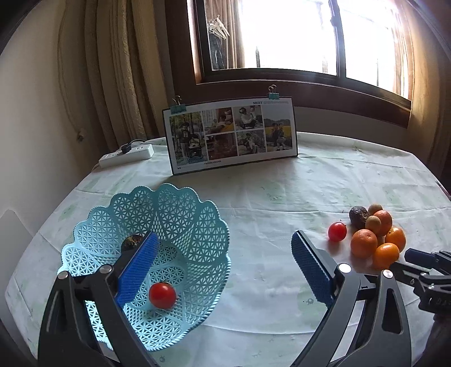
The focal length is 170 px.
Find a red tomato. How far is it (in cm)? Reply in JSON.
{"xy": [162, 295], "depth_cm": 13.9}
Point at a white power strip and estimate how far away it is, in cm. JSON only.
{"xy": [127, 155], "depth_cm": 44.6}
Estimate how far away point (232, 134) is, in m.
0.36
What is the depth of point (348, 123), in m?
0.62
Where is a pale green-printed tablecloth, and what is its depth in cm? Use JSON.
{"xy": [268, 203], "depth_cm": 27.1}
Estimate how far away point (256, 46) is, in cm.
71.5
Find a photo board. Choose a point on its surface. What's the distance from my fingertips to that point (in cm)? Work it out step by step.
Where the fingertips would meet: pixel (223, 230), depth ≈ 13.1 cm
Photo board: pixel (231, 135), depth ≈ 36.0 cm
Forward = object depth - fingertip depth = 36.0 - 13.1 = 22.9 cm
Right of the fingertips ≈ 1.7 cm
Down from the fingertips ≈ -14.0 cm
Straight-line distance = √(forward² + right² + down²) = √(22.9² + 1.7² + (-14.0)²) = 26.9 cm
